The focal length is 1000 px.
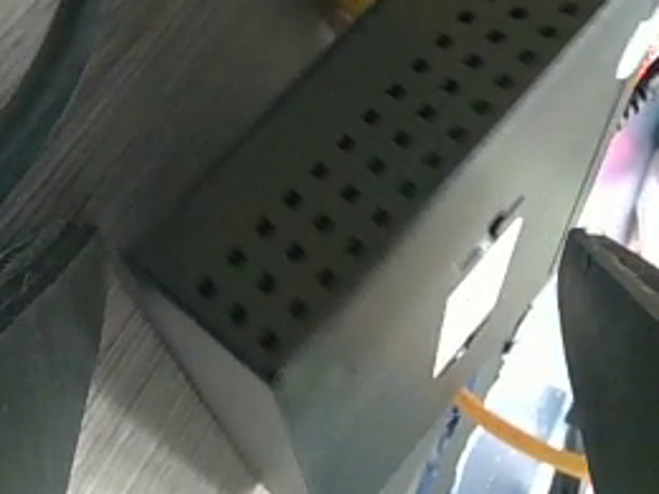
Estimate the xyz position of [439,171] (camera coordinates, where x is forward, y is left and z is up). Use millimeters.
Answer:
(121, -13, 9)

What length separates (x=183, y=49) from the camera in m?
0.164

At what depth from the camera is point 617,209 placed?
33.55 inches

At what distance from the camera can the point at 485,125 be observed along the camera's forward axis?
0.402 feet

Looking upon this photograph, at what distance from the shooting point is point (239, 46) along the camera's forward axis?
18.0cm

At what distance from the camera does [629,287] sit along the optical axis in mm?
116

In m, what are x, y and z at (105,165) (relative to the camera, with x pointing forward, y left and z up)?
(0.155, 0.035, 0.013)

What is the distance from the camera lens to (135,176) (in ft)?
0.537

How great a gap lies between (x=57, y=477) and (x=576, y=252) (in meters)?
0.075

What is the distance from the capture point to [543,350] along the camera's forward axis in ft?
2.179

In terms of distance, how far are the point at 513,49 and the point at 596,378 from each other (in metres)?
0.043

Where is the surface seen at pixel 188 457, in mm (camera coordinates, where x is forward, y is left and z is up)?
(221, 30, -45)

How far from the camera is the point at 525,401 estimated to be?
66.2 centimetres

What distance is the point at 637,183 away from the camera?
0.932m
